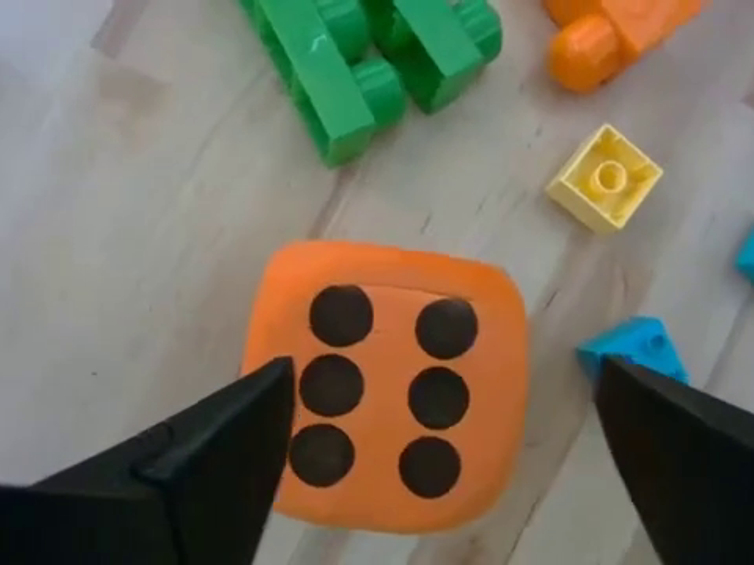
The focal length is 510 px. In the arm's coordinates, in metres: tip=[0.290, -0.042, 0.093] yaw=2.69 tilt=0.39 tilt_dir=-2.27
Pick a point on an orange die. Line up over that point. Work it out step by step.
Orange die: at (387, 383)
Where the gripper would land: (430, 361)
Offset right in the picture ≈ -0.013 m
Offset up in the picture ≈ -0.006 m
Picture right, in the arm's axes = (cos(yaw), sin(yaw)) = (cos(2.69), sin(2.69)) = (-0.900, 0.436)
Picture up, in the arm's axes = (-sin(yaw), cos(yaw)) = (-0.436, -0.900)
Move = offset right · picture right + offset up · picture up = -0.013 · (-0.900, 0.436) + (-0.006) · (-0.436, -0.900) = (0.014, 0.000) m
New position = tip + move = (0.290, -0.042) + (0.014, 0.000) = (0.304, -0.042) m
Distance to move = √(0.014² + 0.000²) = 0.014 m
Lined up already (within 0.02 m)? 0.014 < 0.02, so yes
